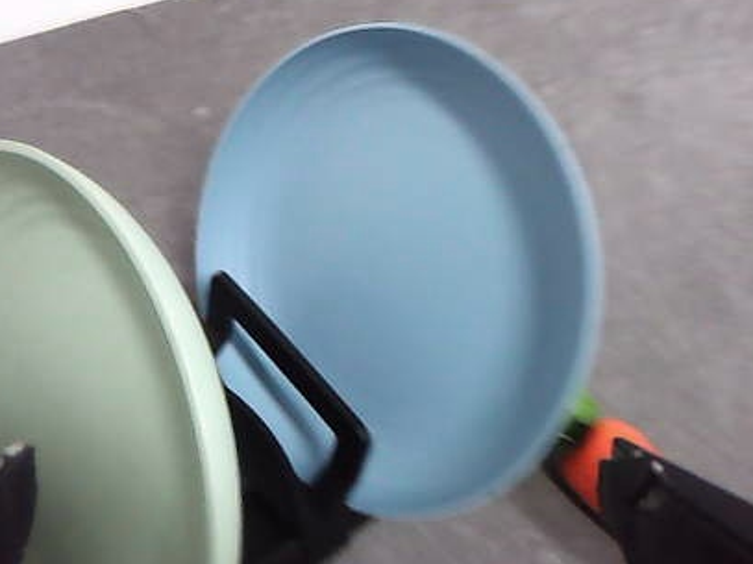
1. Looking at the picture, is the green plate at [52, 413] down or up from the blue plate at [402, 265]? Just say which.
down
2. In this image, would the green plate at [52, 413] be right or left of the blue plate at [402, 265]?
left
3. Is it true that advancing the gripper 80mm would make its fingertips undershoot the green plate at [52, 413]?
yes
